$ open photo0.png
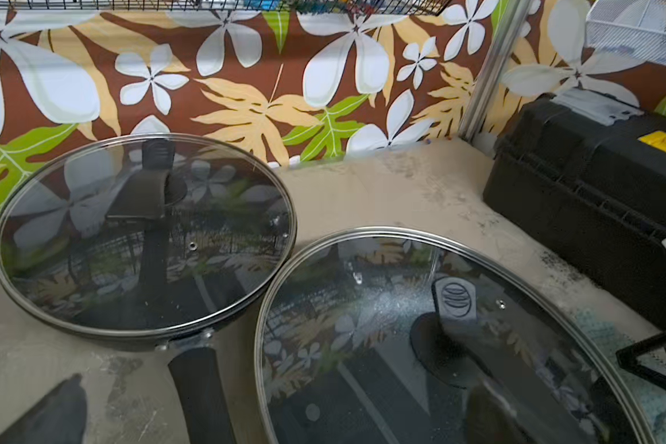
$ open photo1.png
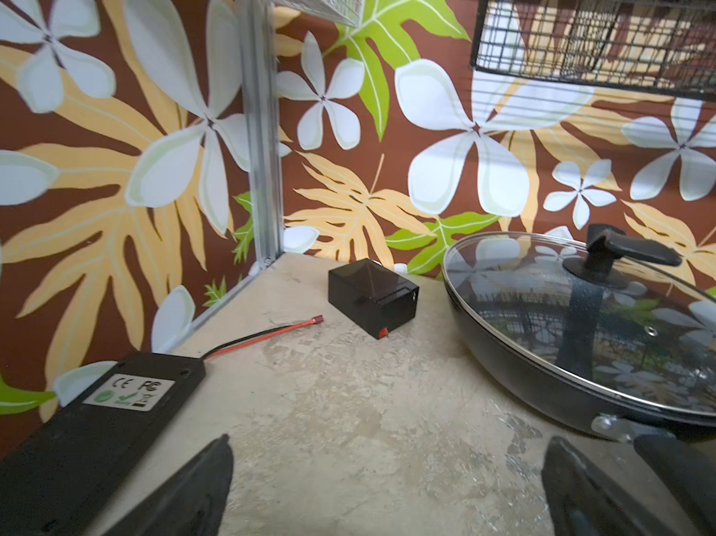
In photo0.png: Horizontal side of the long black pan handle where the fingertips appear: right
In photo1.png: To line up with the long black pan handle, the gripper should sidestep right.
